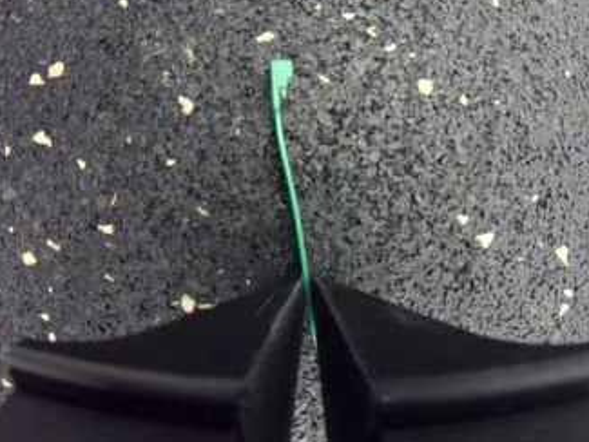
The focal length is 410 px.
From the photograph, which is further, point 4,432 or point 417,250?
point 417,250

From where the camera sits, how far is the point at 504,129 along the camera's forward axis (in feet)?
0.372

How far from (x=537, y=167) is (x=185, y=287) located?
0.115 metres

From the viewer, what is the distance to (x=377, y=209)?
0.378 feet

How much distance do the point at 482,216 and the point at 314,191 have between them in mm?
52

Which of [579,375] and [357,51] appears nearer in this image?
[579,375]

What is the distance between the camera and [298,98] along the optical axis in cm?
11.3

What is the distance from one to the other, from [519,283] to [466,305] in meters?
0.020

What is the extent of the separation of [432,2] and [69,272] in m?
0.142

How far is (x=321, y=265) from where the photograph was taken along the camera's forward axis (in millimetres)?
117

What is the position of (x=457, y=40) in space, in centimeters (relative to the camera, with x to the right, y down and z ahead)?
(5.0, -5.5, 11.1)

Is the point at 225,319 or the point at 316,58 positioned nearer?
the point at 225,319

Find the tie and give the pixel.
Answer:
[287, 160]

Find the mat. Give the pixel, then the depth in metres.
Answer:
[569,144], 0.114 metres

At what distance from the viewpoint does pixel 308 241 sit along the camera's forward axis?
0.116 metres

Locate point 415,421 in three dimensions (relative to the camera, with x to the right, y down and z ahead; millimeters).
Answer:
(12, 21, 37)

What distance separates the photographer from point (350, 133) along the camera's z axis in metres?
0.113

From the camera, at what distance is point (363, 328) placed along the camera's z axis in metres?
0.063

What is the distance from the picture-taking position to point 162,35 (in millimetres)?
111
